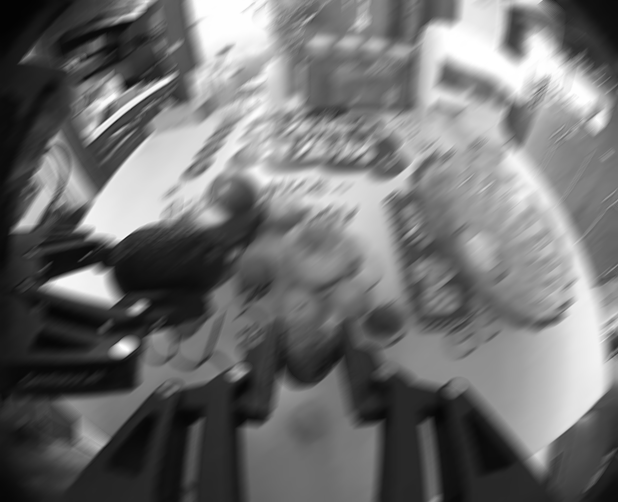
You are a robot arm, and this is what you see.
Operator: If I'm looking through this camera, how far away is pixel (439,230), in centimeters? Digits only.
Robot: 27.4
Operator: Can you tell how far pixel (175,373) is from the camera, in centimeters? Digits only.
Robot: 20.0
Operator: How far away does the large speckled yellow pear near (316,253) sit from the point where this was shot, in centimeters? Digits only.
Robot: 20.4
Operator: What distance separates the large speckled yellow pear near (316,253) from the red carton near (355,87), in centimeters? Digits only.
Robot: 47.8
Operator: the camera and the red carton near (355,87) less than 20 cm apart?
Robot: No.
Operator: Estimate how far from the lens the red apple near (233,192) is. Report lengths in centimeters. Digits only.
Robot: 26.1
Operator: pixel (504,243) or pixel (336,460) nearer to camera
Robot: pixel (336,460)
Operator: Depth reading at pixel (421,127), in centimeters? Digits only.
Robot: 45.9
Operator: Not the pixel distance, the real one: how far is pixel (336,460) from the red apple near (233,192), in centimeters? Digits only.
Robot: 30.5
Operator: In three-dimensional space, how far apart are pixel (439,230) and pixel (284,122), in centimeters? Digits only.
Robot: 40.2
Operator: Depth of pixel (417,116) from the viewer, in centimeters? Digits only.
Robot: 49.8
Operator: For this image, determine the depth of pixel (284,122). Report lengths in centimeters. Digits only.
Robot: 45.9
